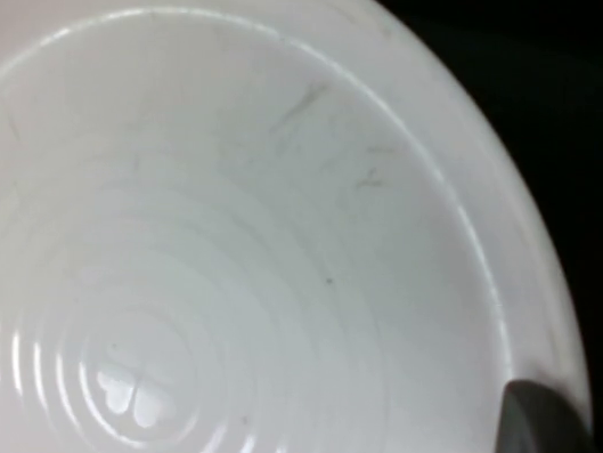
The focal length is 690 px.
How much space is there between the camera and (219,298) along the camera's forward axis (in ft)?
0.499

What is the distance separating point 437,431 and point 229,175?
69mm

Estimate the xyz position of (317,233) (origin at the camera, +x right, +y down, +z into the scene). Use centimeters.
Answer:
(0.3, 0.1, 14.5)

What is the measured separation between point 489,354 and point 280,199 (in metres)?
0.053

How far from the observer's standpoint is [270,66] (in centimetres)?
14.6

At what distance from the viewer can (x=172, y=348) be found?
0.503ft

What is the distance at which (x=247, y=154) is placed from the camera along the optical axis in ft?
0.497

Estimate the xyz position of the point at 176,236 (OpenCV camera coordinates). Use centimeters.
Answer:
(-2.8, 0.2, 15.6)

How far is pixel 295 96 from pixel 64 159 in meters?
0.061

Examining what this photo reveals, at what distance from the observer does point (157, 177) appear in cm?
16.0

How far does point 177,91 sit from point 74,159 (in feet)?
0.106

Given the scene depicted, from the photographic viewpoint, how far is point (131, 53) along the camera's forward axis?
157 mm

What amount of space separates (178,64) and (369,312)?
69 millimetres

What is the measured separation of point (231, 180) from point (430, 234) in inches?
1.81

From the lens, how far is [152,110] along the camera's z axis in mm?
158

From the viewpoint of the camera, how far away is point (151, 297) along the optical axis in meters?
0.154

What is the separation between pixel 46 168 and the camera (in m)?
0.168

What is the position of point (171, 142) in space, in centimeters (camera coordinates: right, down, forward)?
(-3.0, -1.9, 15.8)
